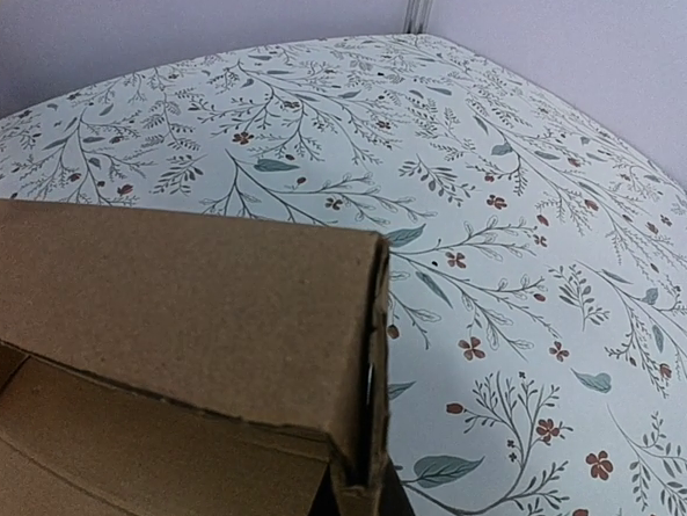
**Question:** How distant is point (634, 477) from point (330, 67) (cm)? Reply in plain English.
**Answer:** Close to 48.1 cm.

**Question:** Which is nearer to the camera, would you say: point (36, 177) or point (634, 477)? Reply in plain English.
**Answer:** The closer one is point (634, 477).

**Question:** Who's farther from the camera here, point (132, 510) or point (350, 320)? Reply in plain English.
**Answer:** Looks like point (132, 510).

**Question:** Given point (612, 324) and point (330, 67), return the one farther from the camera. Reply in plain English.
**Answer:** Point (330, 67) is deeper.

**Question:** So how far away from us is point (31, 175) in this picture (cm)? Reply in plain English.
**Answer:** About 25.6 cm from the camera.

**Question:** Calculate the distance from point (36, 177) to point (31, 175). Answer in cm. Reply in plain English.
**Answer:** approx 0.9 cm

**Question:** Measure how far point (350, 320) and point (132, 510) are from each other. Answer in cm. Reply in plain English.
**Answer:** 12.8 cm or so.

